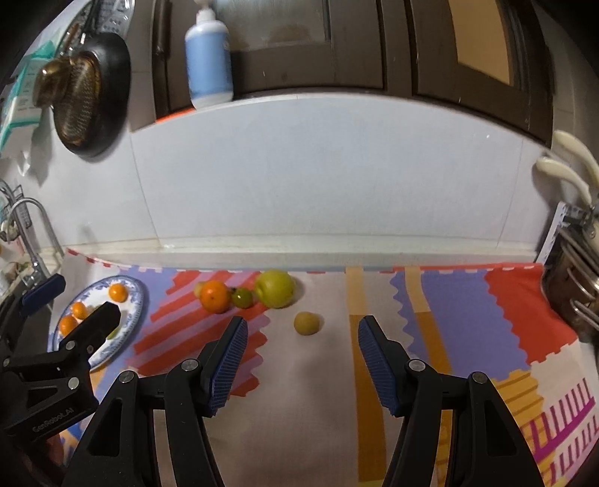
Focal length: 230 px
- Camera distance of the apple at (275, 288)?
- 10 inches.
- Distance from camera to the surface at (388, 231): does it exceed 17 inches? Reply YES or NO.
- NO.
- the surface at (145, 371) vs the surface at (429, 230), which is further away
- The surface at (429, 230).
